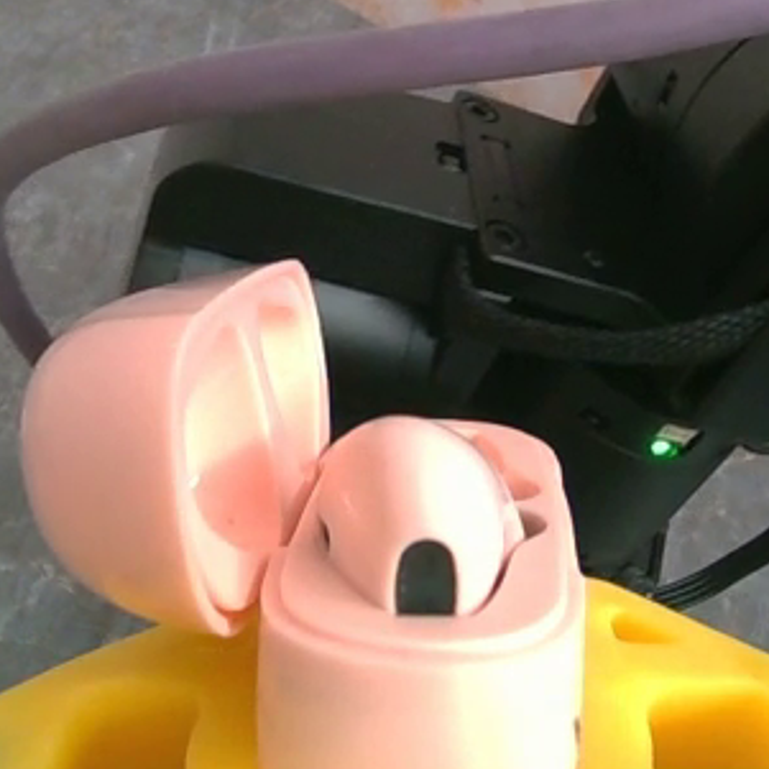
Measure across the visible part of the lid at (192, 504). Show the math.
Actual size ≈ 2.5 cm
Opposite edges: (150, 291), (218, 632)
Size in pixels = √((218 - 150)² + (632 - 291)²) = 348 px
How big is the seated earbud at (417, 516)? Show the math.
Actual size ≈ 1.4 cm
Opposite edges: (320, 516), (517, 516)
Size in pixels = 517 - 320 = 197 px
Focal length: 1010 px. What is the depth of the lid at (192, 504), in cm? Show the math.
Distance from the camera = focal length × actual size / size in pixels = 1010 × 2.5 / 348 = 7.3 cm
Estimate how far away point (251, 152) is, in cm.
15.3
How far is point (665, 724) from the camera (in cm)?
7.3
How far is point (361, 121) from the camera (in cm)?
17.0
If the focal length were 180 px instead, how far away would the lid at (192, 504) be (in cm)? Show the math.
Distance from the camera = focal length × actual size / size in pixels = 180 × 2.5 / 348 = 1.3 cm
